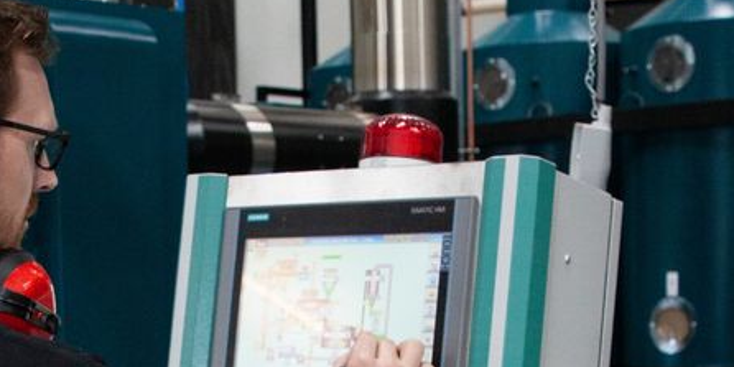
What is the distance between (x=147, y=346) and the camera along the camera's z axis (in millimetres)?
2003

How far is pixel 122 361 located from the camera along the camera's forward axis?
6.48 feet

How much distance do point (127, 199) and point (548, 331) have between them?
31.3 inches

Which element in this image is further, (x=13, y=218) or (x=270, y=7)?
(x=270, y=7)

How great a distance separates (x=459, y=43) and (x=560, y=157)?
3.73 ft

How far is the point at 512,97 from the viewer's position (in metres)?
4.36

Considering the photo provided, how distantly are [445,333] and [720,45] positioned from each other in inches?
107

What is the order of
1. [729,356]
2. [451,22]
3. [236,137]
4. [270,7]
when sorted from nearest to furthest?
1. [236,137]
2. [451,22]
3. [729,356]
4. [270,7]

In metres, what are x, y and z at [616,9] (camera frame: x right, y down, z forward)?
(0.86, -0.60, 5.15)

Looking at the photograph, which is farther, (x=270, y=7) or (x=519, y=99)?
(x=270, y=7)

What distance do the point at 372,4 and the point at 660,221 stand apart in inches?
50.9

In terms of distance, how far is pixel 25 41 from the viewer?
4.35 ft

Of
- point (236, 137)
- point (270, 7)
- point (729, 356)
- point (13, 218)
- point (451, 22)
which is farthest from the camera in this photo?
point (270, 7)

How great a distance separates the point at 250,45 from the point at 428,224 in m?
3.91

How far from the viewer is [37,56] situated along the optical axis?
4.43 ft

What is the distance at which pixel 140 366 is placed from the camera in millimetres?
1997

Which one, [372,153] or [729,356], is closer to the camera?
[372,153]

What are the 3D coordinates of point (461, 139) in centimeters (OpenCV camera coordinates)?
(19, -9, 300)

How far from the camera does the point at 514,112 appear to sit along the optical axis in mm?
4350

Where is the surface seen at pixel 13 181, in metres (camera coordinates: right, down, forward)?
(-0.32, 0.00, 1.33)

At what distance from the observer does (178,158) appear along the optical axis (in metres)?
2.07

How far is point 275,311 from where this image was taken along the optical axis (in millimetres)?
1510

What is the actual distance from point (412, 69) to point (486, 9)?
2262mm
